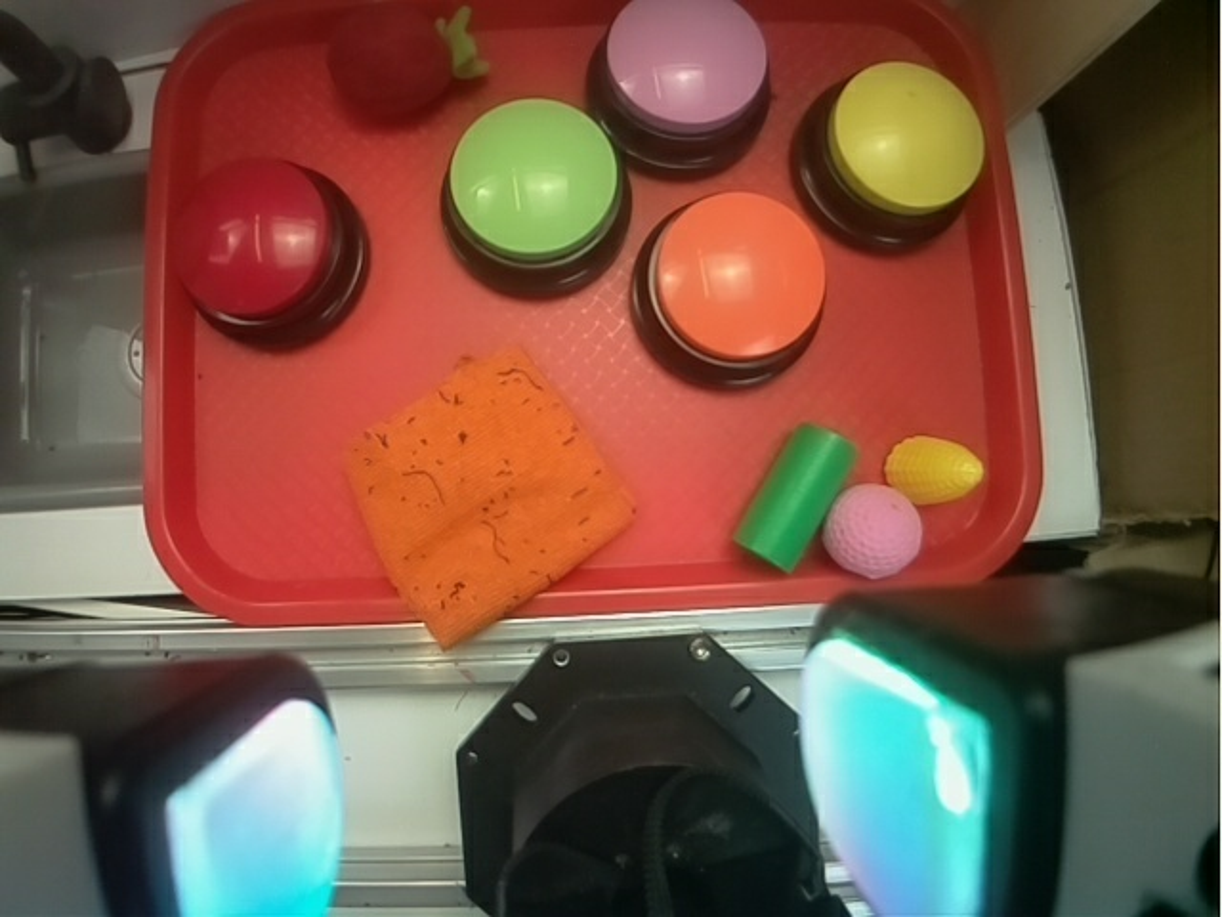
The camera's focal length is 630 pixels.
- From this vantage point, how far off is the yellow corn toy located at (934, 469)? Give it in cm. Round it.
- Somewhere near 27 cm.
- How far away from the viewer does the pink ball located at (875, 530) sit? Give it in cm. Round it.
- About 26 cm.
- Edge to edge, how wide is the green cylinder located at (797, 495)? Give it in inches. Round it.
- Approximately 1 in.
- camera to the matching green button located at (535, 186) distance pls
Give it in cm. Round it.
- The matching green button located at (535, 186) sits about 26 cm away.
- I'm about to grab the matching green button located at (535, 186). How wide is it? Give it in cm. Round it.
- My estimate is 8 cm.
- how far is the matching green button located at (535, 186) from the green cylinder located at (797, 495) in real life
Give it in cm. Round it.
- Roughly 17 cm in a straight line.
